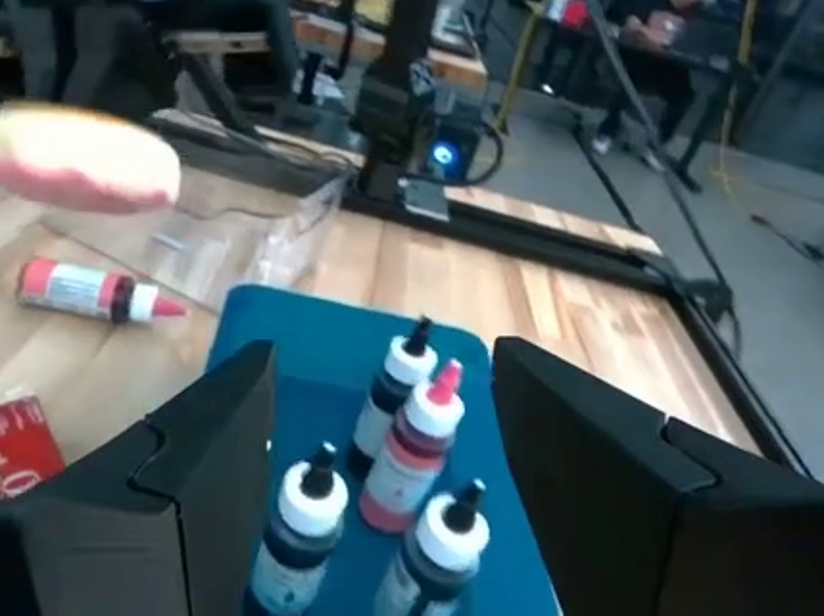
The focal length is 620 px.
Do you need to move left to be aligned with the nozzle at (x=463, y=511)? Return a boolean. False
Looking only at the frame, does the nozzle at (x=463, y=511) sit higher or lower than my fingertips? Lower.
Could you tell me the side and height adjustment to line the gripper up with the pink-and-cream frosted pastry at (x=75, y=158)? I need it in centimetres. Left 10.7cm, then up 1.3cm.
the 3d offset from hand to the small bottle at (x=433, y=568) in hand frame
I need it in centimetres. Right 2.9cm, then down 15.7cm, then forward 10.5cm.
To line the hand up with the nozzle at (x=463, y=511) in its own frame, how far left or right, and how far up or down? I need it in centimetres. Right 4.1cm, then down 13.2cm.
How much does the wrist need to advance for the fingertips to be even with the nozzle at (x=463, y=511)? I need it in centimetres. About 11.1cm.
